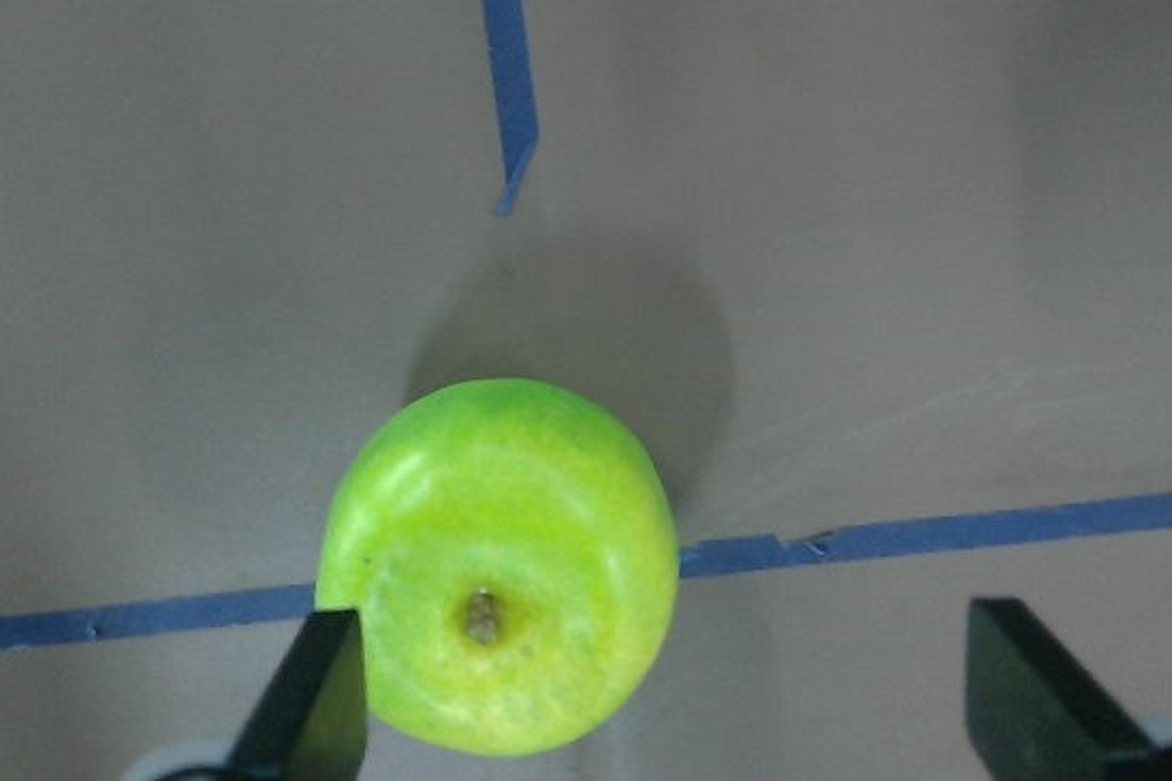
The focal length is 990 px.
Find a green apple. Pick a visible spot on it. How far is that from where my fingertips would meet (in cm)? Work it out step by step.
Where the fingertips would meet: pixel (658, 626), depth ~ 16.0 cm
Green apple: pixel (502, 547), depth ~ 20.6 cm
Ahead = object depth - fingertip depth = 20.6 - 16.0 = 4.6 cm
Right of the fingertips ~ -2.9 cm
Down from the fingertips ~ 0.0 cm
Straight-line distance = sqrt(ahead**2 + right**2 + down**2) = sqrt(4.6**2 + (-2.9)**2 + 0.0**2) = 5.4 cm
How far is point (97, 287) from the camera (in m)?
0.262
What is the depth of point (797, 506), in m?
0.265
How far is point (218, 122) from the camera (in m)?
0.253
